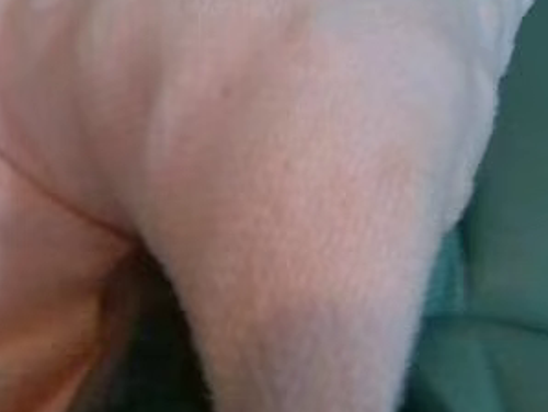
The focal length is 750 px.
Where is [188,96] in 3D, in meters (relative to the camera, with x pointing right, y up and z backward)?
(-0.008, 0.010, -0.071)

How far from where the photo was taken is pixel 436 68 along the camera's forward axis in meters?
0.074

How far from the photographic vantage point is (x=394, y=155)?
0.064m

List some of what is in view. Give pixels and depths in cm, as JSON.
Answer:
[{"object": "fabric", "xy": [289, 389], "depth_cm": 5.8}]

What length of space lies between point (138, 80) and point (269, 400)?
0.036 m

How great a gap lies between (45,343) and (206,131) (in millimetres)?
42

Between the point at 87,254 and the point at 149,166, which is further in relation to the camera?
the point at 87,254

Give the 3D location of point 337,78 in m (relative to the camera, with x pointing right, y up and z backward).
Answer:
(0.005, 0.011, -0.067)

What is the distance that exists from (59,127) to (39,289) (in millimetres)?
21

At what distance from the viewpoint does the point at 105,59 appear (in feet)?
0.270

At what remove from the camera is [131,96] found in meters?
0.078

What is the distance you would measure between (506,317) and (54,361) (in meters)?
0.218

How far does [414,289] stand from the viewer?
2.41 inches

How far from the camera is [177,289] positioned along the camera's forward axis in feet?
0.220

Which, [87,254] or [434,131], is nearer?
[434,131]

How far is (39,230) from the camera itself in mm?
97

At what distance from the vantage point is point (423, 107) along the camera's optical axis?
7.0 cm
